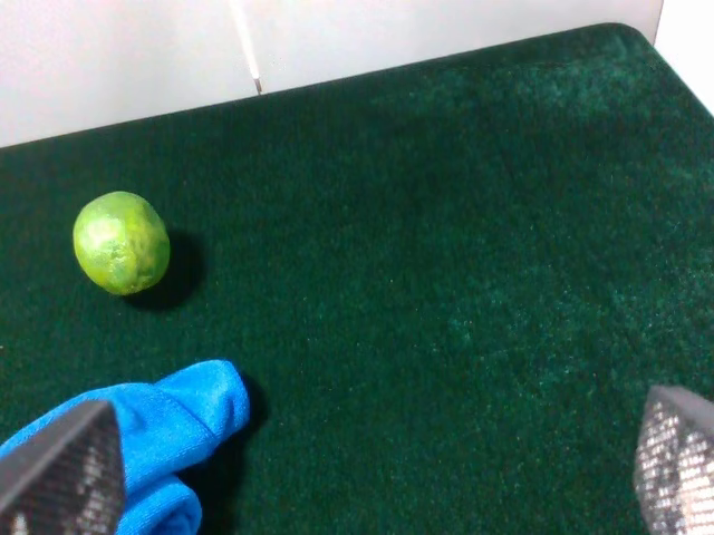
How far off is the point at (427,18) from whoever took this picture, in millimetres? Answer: 640 millimetres
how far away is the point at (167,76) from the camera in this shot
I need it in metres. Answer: 0.642 metres
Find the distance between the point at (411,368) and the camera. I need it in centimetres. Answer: 43.8 centimetres
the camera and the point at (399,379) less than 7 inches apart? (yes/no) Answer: no
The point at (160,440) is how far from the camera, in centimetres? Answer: 38.1 centimetres
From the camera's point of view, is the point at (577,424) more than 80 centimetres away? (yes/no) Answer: no
